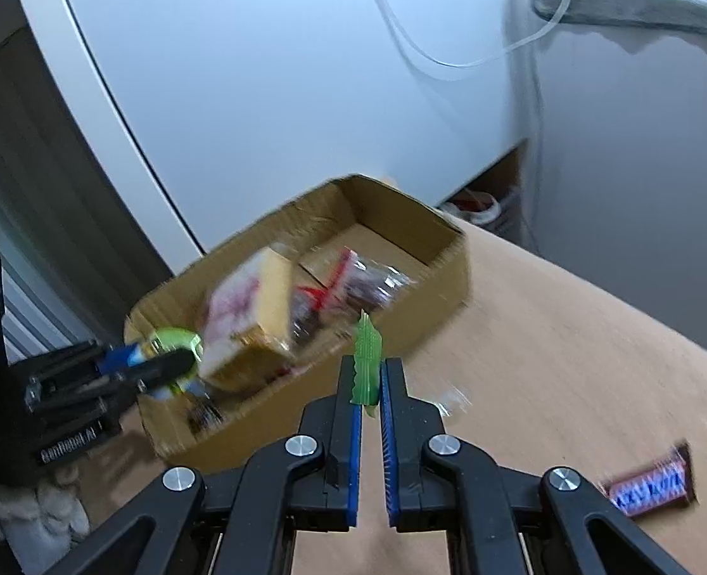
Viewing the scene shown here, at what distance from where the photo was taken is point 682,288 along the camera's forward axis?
0.550 meters

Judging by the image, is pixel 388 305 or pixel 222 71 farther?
pixel 222 71

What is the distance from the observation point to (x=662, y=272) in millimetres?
579

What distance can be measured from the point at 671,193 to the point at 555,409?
53.4cm

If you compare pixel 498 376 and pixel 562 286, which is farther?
pixel 562 286

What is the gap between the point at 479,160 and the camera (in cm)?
63.6

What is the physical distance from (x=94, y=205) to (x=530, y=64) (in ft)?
2.401

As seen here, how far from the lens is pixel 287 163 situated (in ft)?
1.411

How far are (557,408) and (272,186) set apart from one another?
0.366 m

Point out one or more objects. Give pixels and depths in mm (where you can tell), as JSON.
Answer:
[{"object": "thin green packet", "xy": [366, 360]}, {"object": "brown table", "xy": [647, 376], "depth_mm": 205}, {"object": "cardboard box", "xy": [412, 306], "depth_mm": 253}, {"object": "blurry chocolate bar", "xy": [650, 484], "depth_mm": 146}, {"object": "big pale bread pack", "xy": [254, 312], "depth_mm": 267}]

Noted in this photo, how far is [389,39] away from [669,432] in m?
0.502

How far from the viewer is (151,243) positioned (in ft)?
1.198

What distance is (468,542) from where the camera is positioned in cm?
5.3

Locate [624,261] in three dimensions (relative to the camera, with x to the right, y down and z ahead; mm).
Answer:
(552, -47, 655)

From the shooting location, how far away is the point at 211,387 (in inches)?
10.80

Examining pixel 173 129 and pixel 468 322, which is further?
pixel 173 129

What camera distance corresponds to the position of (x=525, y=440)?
21.2 cm

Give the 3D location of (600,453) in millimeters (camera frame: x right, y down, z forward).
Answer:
(149, 103, 187)
